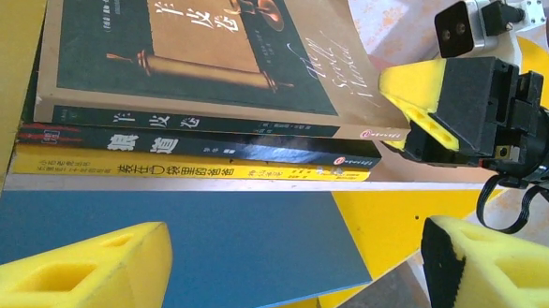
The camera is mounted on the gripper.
Determine the axial distance between the fingertips and the yellow book at (34, 159). I need it in cm. Round it. Format: JSON
=> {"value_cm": 5}
From the wrist camera, does the yellow book at (34, 159) show up left or right of the gripper? Format: JSON
=> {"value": "left"}
